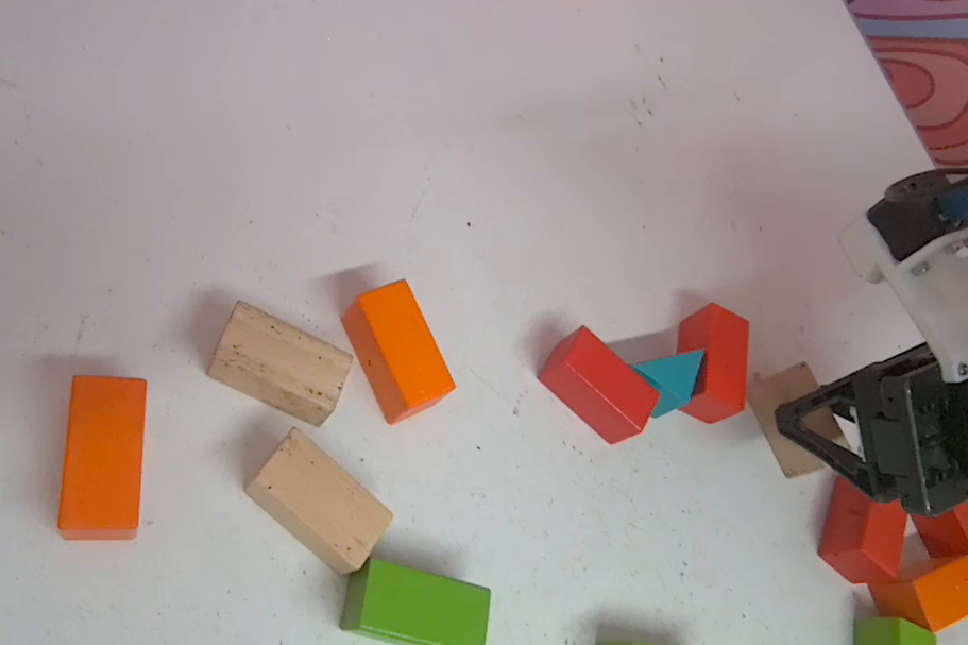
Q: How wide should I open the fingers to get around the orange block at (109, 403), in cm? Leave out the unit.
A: 3.0
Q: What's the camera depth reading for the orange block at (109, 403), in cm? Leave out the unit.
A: 29.5
